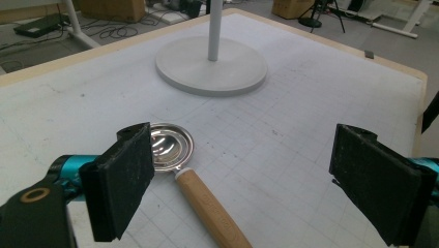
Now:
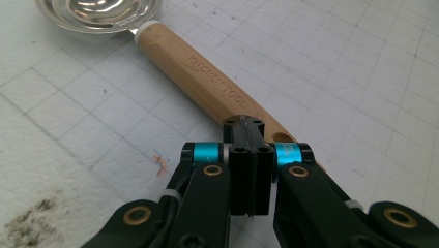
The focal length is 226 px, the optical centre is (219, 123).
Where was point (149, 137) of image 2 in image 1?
[182, 238]
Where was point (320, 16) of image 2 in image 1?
[291, 155]
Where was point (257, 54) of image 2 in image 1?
[248, 183]
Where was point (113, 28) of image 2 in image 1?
[164, 166]
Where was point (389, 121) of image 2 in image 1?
[330, 234]
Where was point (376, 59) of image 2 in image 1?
[326, 188]
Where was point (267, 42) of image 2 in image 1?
[255, 175]
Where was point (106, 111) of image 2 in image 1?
[158, 219]
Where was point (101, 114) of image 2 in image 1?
[156, 221]
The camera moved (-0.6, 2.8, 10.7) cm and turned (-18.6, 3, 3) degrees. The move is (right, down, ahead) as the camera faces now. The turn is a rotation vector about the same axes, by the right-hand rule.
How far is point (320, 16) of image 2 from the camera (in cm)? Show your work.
Match in image 1: (291, 155)
Lens distortion: small
Without the rotation = (291, 155) rotated by (18.6, -3, -3) degrees = (278, 78)
Disparity in y = 78 - 16 = 62 px
Pixels from centre = 78 - 123 = -45 px
Depth = (focal length * move down - pixels from centre * move ahead) / disparity = (226 * 2.8 - (-45) * 10.7) / 62 = (632.8 - (-481.5)) / 62 = 1114.3 / 62 = 18.0 cm
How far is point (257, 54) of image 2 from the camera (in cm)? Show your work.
Match in image 1: (248, 183)
Lens distortion: small
Without the rotation = (248, 183) rotated by (18.6, -3, -3) degrees = (236, 107)
Disparity in y = 107 - 54 = 53 px
Pixels from centre = 107 - 123 = -16 px
Depth = (focal length * move down - pixels from centre * move ahead) / disparity = (226 * 2.8 - (-16) * 10.7) / 53 = (632.8 - (-171.2)) / 53 = 804 / 53 = 15.2 cm
